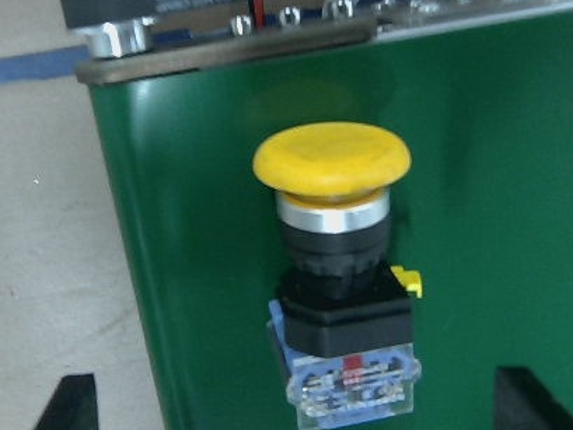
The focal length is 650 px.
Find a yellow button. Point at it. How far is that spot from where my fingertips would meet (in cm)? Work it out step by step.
Where the fingertips would meet: pixel (289, 385), depth ~ 16.0 cm
Yellow button: pixel (327, 160), depth ~ 16.2 cm
Ahead = object depth - fingertip depth = 16.2 - 16.0 = 0.2 cm
Right of the fingertips ~ 1.0 cm
Down from the fingertips ~ -5.6 cm
Distance = sqrt(ahead**2 + right**2 + down**2) = sqrt(0.2**2 + 1.0**2 + (-5.6)**2) = 5.7 cm
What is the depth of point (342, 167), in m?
0.16
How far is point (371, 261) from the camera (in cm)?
17.1
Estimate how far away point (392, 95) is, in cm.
18.0
